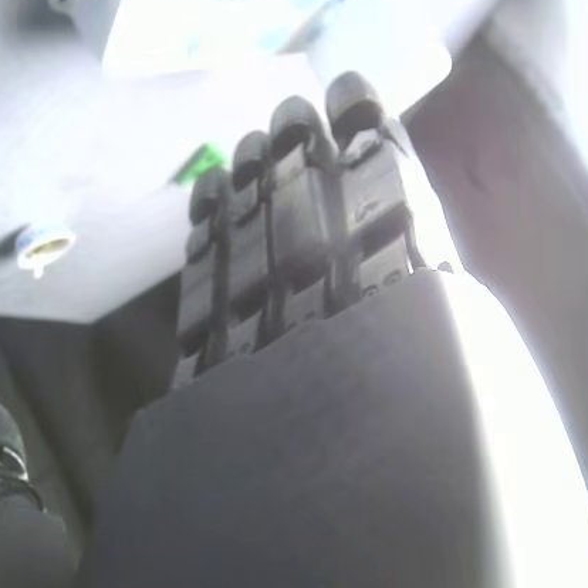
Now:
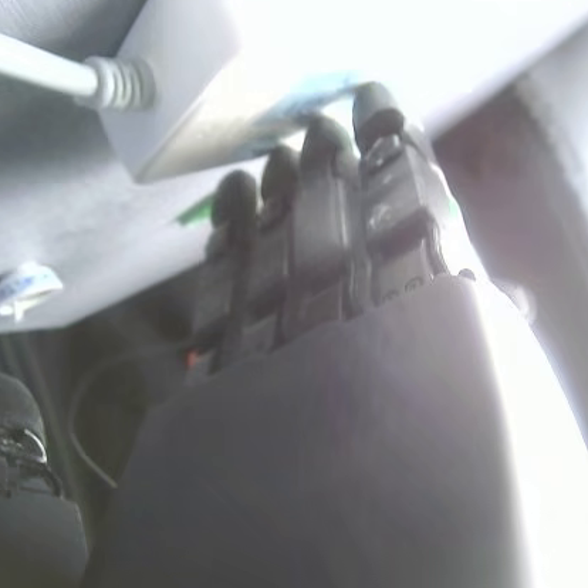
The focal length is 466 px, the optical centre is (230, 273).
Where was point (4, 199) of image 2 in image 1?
[11, 125]
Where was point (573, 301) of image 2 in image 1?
[576, 240]
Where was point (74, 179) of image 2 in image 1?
[67, 109]
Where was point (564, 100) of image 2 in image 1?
[532, 40]
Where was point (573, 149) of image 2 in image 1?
[550, 88]
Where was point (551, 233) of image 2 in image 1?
[544, 175]
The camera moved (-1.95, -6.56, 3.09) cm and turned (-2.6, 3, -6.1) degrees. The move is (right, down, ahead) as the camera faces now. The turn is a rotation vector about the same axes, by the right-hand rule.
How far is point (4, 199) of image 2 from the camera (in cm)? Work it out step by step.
In image 1: (11, 125)
Lens distortion: small
With the camera's turn undone = (11, 125) rotated by (2.6, -3, 6.1) degrees = (-5, 72)
Parallax in y = 72 − 199 = -127 px
Pixels from centre = 72 − 273 = -201 px
Depth = (focal length × move down − pixels from centre × move ahead) ÷ parallax = (466 × (-6.56) − (-201) × 3.09) ÷ (-127) = (-3056.96 − (-621.09)) ÷ (-127) = -2435.87 ÷ (-127) = 19.2 cm
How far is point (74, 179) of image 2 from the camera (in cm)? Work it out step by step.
In image 1: (67, 109)
Lens distortion: small
With the camera's turn undone = (67, 109) rotated by (2.6, -3, 6.1) degrees = (56, 63)
Parallax in y = 63 − 179 = -116 px
Pixels from centre = 63 − 273 = -210 px
Depth = (focal length × move down − pixels from centre × move ahead) ÷ parallax = (466 × (-6.56) − (-210) × 3.09) ÷ (-116) = (-3056.96 − (-648.9)) ÷ (-116) = -2408.06 ÷ (-116) = 20.8 cm
